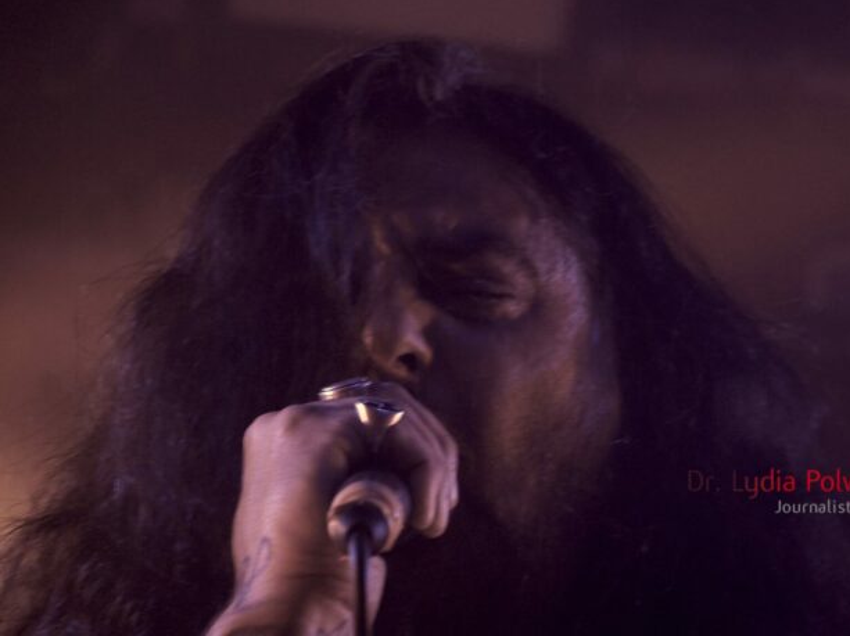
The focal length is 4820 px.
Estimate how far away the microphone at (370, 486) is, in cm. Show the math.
Edge pixels: (361, 378), (373, 552)
Physical span parallel to the image plane ~ 7.0 cm
Span in the image = sqrt((373 - 361)**2 + (552 - 378)**2) = 174 px
Depth = focal length * physical span / span in the image = 4820 * 7.0 / 174 = 193.9 cm
